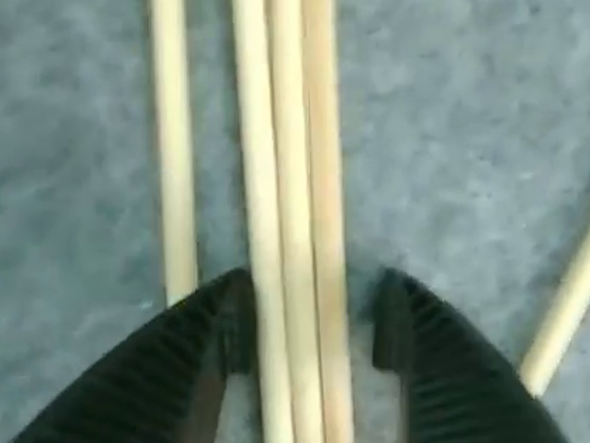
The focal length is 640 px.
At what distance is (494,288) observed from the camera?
143 millimetres

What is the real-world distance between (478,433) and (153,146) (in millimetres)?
87

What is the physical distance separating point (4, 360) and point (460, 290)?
0.103 meters

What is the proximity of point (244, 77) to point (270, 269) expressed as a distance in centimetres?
4.2

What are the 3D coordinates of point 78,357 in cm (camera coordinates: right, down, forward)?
(-4.9, 3.0, 14.8)

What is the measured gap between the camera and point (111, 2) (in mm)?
131

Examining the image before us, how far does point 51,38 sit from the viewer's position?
13.2cm

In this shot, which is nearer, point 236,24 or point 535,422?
point 535,422

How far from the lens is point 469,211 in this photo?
0.458ft

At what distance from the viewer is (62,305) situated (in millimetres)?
145

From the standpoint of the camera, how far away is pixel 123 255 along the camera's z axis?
0.470ft

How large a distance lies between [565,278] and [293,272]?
0.196 ft

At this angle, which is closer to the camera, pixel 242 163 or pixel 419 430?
pixel 419 430

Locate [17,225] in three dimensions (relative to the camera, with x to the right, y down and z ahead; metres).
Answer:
(-0.060, 0.001, 0.141)

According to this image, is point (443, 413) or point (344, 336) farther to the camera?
point (344, 336)

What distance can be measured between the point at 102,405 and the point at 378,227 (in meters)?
0.070

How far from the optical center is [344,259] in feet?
0.465

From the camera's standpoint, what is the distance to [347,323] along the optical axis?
0.146m

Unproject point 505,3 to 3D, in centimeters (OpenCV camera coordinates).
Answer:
(4.4, -4.5, 12.9)

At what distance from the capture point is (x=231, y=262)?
14.6cm

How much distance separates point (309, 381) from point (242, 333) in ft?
0.097
